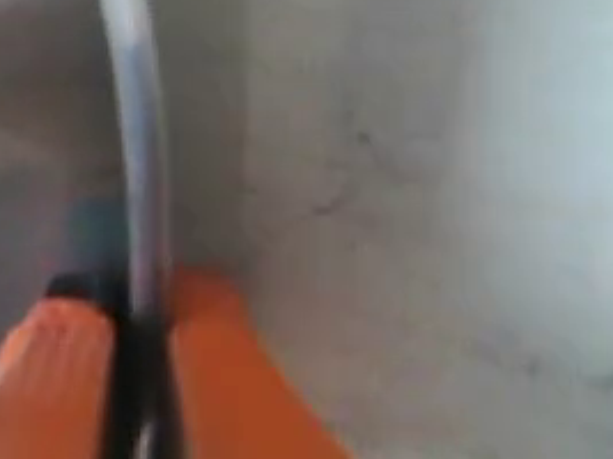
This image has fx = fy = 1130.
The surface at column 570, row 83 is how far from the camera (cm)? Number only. 11.1
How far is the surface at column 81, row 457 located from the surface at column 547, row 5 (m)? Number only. 0.060
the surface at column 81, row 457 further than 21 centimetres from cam no
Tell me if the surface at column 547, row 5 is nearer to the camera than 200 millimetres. yes
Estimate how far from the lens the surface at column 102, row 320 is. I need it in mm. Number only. 104
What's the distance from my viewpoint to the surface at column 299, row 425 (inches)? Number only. 3.5
